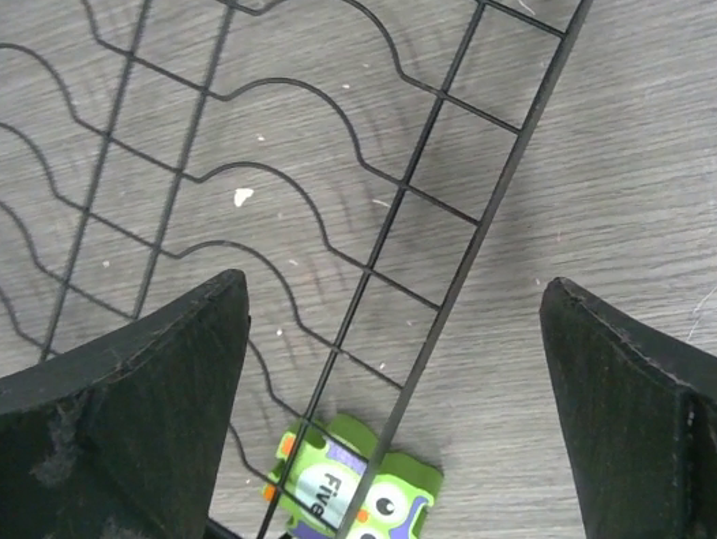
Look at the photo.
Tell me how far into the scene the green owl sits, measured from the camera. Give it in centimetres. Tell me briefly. Along the camera's viewing axis, the green owl is 25 centimetres out.
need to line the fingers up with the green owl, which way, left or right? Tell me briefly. With respect to the fingers, the green owl is located on the left.
